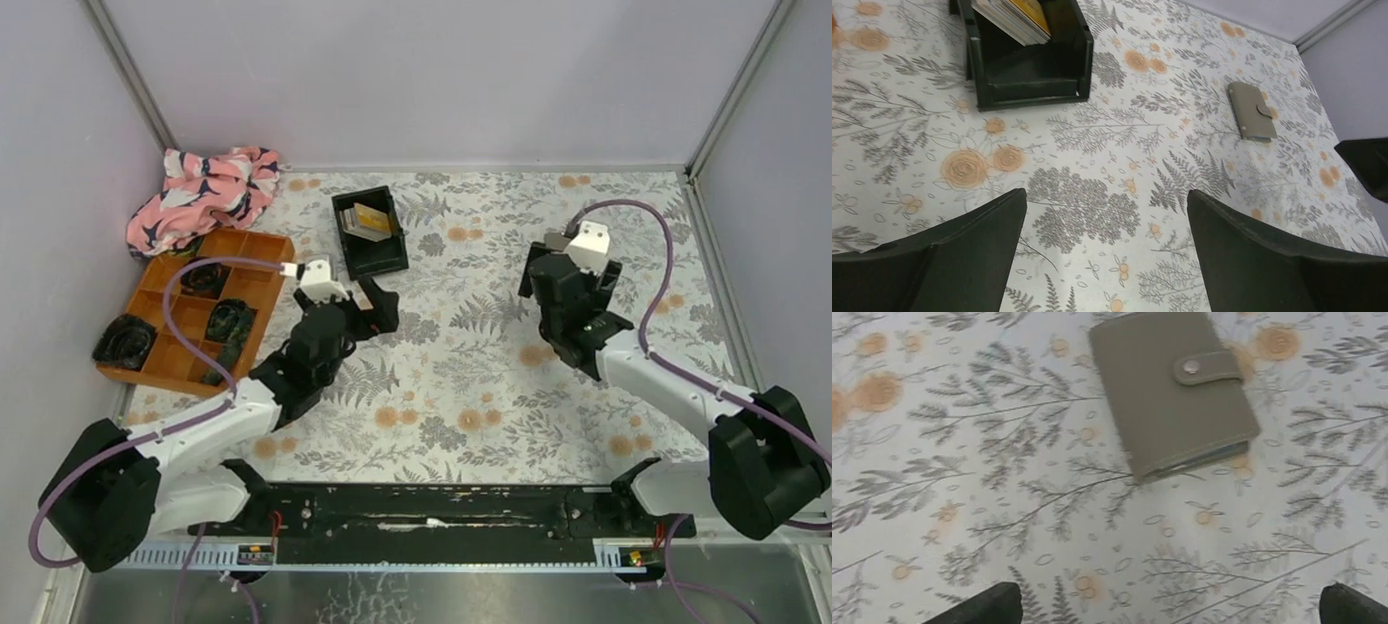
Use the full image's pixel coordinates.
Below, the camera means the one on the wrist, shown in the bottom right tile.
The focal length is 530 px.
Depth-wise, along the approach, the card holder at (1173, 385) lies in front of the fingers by 0.187 m.
